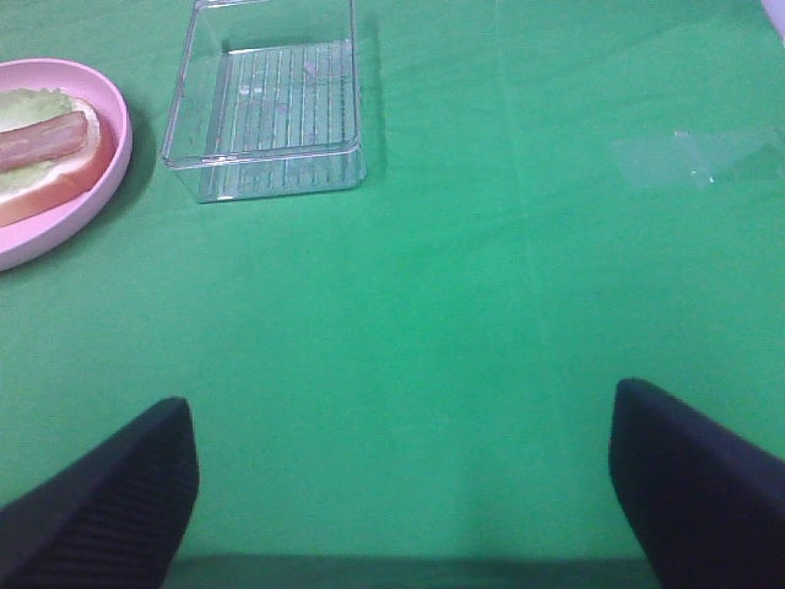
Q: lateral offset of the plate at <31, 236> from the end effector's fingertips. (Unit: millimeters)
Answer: Close to 227 mm left.
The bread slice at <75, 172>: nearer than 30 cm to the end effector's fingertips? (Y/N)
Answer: N
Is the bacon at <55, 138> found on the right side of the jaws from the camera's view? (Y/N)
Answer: N
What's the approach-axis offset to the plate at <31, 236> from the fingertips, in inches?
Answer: Something like 11.2 in.
